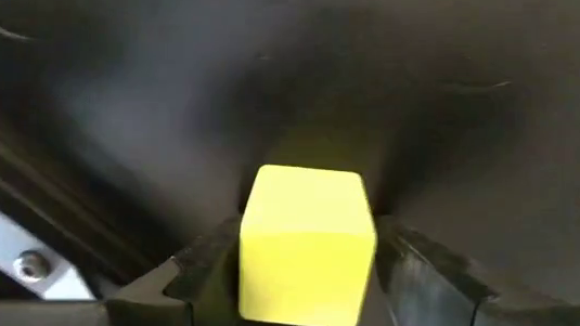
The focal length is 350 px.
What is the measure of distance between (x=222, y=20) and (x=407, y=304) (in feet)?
0.281

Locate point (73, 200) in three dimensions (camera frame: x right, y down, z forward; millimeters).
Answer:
(-68, 12, 107)

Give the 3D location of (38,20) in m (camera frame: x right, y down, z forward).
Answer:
(-0.069, -0.039, 0.095)

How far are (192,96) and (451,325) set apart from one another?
8.6cm

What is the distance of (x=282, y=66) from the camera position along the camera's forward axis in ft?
0.322

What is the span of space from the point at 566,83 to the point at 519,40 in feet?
0.062

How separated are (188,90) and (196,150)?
0.019 m

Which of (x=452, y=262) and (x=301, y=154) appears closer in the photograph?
(x=452, y=262)

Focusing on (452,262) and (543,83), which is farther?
(543,83)

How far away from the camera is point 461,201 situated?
11.4 cm

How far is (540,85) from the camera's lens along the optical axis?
0.317ft

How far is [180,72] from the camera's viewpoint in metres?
0.100

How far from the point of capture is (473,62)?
95 millimetres

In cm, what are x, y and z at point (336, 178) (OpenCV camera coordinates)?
(1.4, 0.5, 10.5)

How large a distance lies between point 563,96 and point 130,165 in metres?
0.130

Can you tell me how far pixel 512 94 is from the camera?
98 millimetres

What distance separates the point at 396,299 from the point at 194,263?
0.052 meters

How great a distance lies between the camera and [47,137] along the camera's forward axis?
4.36 inches

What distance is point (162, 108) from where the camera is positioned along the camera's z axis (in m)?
0.105

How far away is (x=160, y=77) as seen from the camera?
0.101 m
